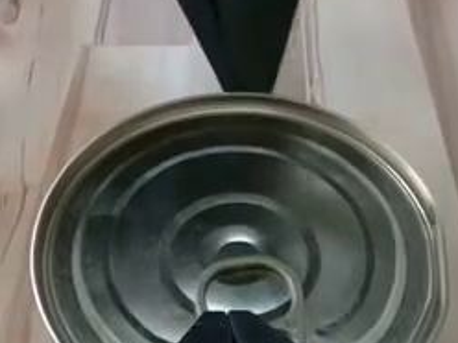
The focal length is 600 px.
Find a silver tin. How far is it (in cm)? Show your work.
Location: (233, 205)
Endpoints: (31, 250), (441, 244)
Span in pixels = sqrt((441 - 31)^2 + (250 - 244)^2) = 410 px
Real span: about 8.7 cm
Depth = focal length * real span / span in pixels = 600 * 8.7 / 410 = 12.7 cm
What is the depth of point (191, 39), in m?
0.217
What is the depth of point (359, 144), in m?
0.133
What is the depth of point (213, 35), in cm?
15.0
